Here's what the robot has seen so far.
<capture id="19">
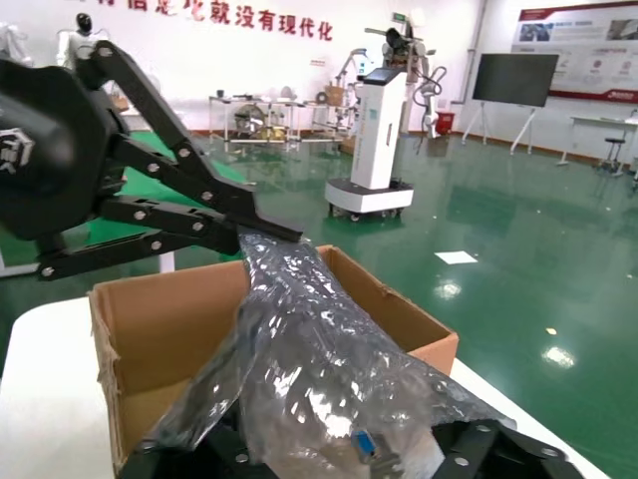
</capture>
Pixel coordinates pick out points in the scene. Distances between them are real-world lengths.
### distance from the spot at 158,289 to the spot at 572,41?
About 691 cm apart.

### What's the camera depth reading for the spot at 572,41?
About 548 cm from the camera.

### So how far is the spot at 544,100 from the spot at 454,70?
Around 168 cm.

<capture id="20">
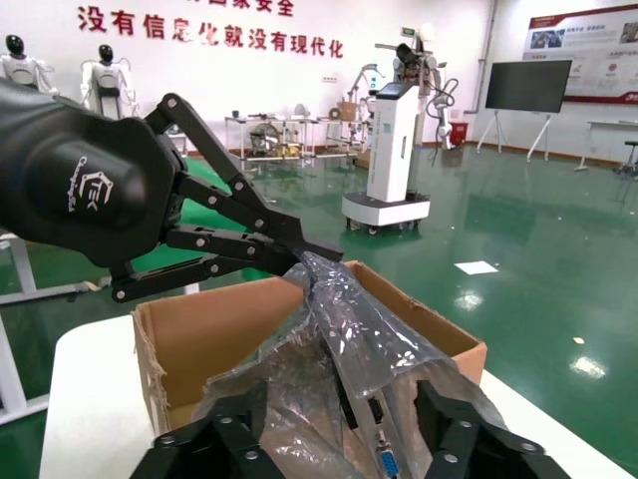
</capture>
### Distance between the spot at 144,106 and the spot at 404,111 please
I get 391 cm.

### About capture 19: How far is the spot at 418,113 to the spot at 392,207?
Close to 350 cm.

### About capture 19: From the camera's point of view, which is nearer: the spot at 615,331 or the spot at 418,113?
I'd say the spot at 615,331.

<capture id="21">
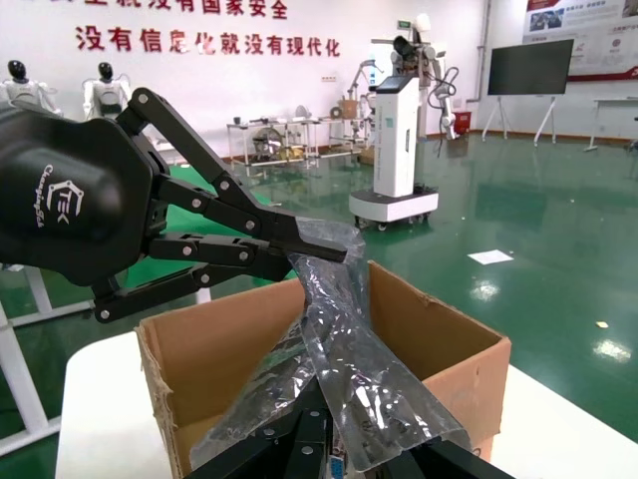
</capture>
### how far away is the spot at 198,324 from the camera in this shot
It's about 46 cm away.

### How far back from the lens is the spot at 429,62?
Roughly 293 cm.

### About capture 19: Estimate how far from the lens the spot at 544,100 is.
566 cm from the camera.

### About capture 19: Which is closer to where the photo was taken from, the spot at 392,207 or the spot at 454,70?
It's the spot at 392,207.

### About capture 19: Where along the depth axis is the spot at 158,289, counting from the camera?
46 cm or so.

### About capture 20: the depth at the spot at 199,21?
About 523 cm from the camera.

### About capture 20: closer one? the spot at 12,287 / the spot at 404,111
The spot at 12,287, by the look of it.

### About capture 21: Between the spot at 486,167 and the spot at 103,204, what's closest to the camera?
That's the spot at 103,204.

